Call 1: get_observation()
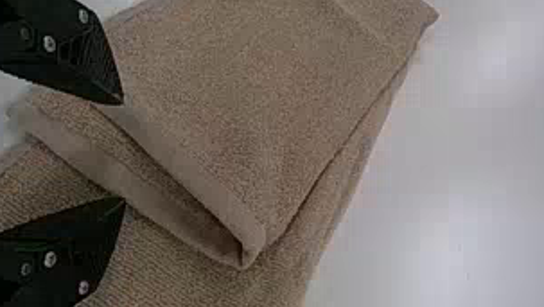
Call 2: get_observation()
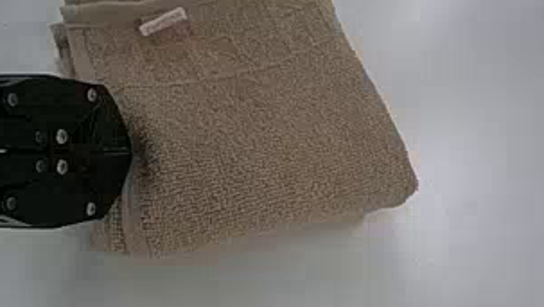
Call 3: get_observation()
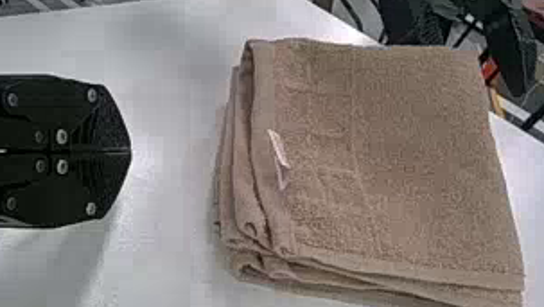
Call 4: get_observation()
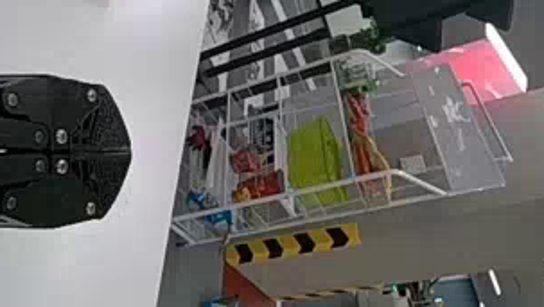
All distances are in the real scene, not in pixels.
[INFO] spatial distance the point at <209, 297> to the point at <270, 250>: 438 millimeters.
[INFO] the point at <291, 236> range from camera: 2247 millimeters.
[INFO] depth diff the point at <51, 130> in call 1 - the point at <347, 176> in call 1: -64 millimeters.
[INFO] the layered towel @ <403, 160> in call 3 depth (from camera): 254 millimeters.
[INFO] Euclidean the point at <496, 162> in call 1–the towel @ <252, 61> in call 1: 234 millimeters.
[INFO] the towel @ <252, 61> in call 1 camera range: 272 millimeters.
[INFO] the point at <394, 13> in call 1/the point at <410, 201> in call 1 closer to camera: The point at <410, 201> in call 1.
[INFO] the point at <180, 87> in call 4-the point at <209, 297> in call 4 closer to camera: The point at <180, 87> in call 4.
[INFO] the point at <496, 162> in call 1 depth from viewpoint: 346 millimeters.
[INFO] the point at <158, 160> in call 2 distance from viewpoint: 205 millimeters.
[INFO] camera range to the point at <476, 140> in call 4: 1685 millimeters.
